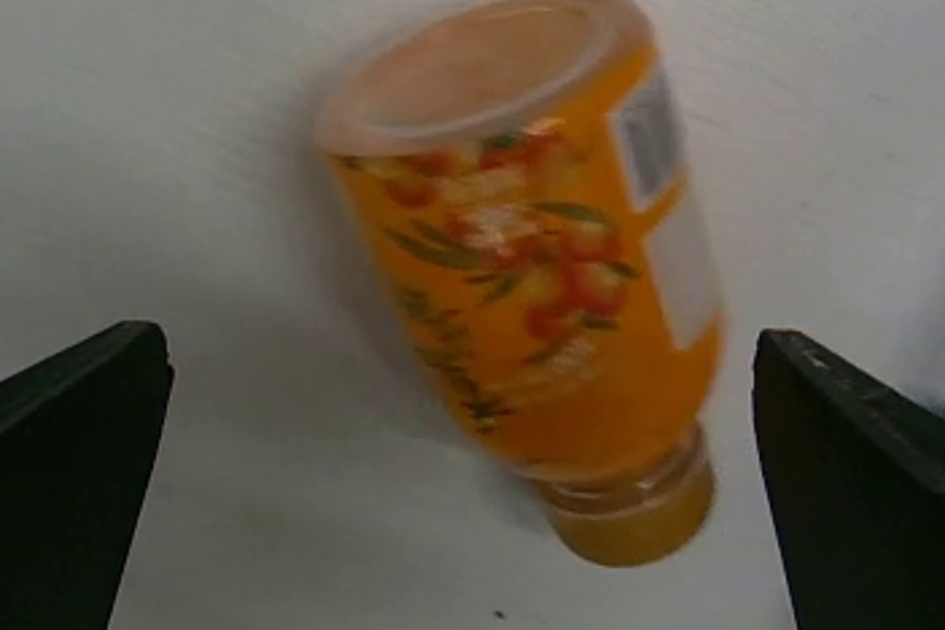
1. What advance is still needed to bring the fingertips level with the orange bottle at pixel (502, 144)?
1.3 in in the pointing direction.
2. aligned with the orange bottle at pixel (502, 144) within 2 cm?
yes
